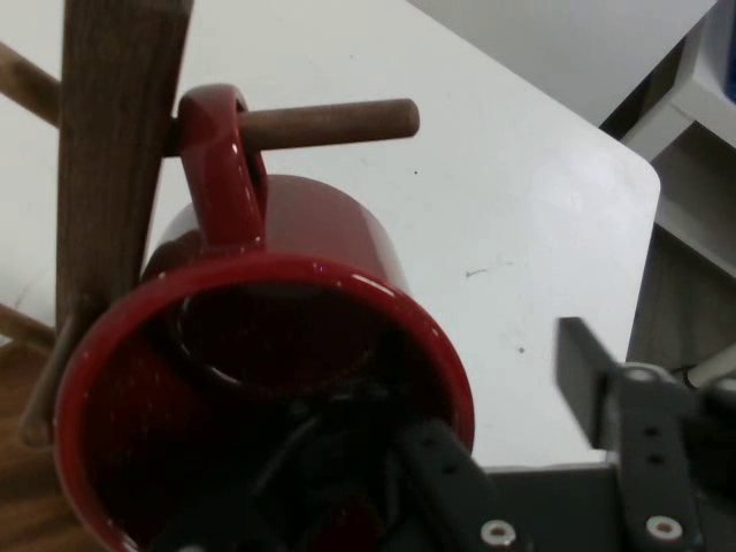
The Euclidean distance from the rack post at (116, 151) to the point at (478, 337) measures 15.5 inches.
The Euclidean distance from the point at (453, 314) to the point at (439, 20) measures 26.4 inches.
The Euclidean distance from the point at (547, 303) to the point at (541, 108) measures 9.3 inches.
The Euclidean distance from the point at (527, 18) to the point at (506, 409) measures 28.1 inches.
